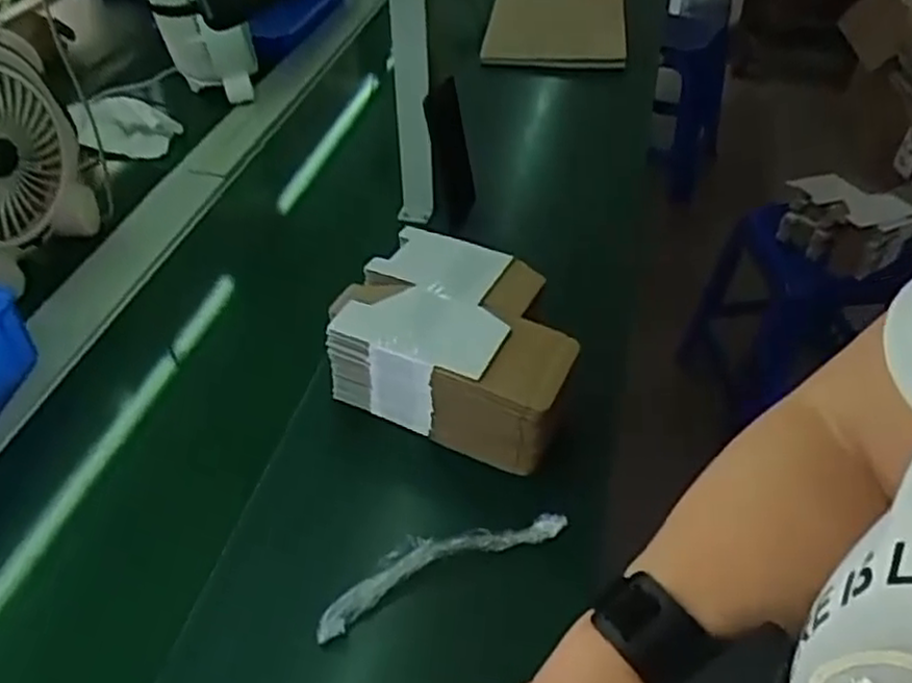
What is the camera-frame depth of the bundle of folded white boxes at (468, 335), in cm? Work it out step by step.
Opposite edges: (329, 306), (560, 405)
Real size parallel to the image plane ≈ 23.4 cm
Apparent size = √((560 - 329)² + (405 - 306)²) = 251 px
Focal length ≈ 760 px
Distance from the camera = focal length · real size / apparent size = 760 · 23.4 / 251 = 70.9 cm
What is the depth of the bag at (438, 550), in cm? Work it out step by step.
Opposite edges: (317, 629), (565, 515)
Real size parallel to the image plane ≈ 21.1 cm
Apparent size = √((565 - 317)² + (629 - 515)²) = 273 px
Distance from the camera = focal length · real size / apparent size = 760 · 21.1 / 273 = 58.7 cm
